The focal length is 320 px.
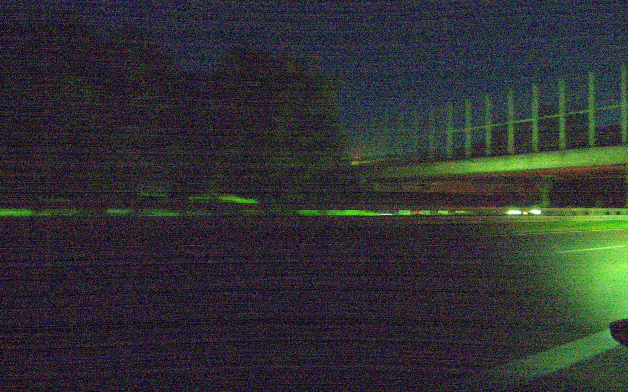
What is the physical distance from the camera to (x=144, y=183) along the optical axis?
85.1 feet

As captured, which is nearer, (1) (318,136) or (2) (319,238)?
(2) (319,238)

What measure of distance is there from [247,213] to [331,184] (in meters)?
26.9

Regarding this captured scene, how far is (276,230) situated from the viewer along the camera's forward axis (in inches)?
425

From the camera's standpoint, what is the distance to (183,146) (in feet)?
77.1

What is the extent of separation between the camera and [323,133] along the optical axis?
27.3m

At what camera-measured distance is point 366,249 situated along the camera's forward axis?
8909 millimetres

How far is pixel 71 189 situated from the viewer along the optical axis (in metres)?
25.7

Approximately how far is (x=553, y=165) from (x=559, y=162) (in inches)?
18.4

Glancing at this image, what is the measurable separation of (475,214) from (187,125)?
22605 millimetres

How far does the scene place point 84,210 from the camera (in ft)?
27.6

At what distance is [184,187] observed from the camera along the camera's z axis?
30557 mm

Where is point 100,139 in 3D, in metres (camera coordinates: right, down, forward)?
(-15.56, -4.10, 23.26)

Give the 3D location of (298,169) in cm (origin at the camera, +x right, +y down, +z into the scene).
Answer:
(-177, -271, 3136)

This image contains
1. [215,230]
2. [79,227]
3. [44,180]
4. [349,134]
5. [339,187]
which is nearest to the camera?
[79,227]

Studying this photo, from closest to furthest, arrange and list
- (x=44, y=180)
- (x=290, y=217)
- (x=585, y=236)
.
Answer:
(x=290, y=217) → (x=585, y=236) → (x=44, y=180)

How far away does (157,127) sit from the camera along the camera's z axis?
22937 millimetres

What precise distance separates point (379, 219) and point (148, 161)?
1768 centimetres

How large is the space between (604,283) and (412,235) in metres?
6.63

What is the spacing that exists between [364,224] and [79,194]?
22875 mm

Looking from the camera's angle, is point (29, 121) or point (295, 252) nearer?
point (295, 252)

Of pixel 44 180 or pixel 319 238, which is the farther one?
pixel 44 180

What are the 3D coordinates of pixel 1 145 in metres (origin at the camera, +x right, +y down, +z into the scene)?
(-21.18, -3.41, 21.64)
